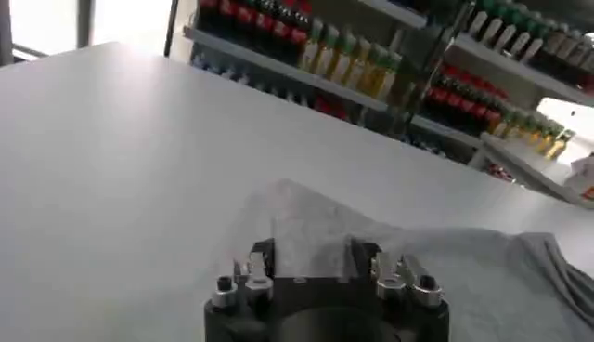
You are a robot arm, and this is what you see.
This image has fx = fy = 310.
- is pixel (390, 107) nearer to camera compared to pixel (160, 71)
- No.
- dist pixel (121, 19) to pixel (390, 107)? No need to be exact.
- Roughly 155 centimetres in a straight line.
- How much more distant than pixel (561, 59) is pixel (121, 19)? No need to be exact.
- That's about 33 centimetres.
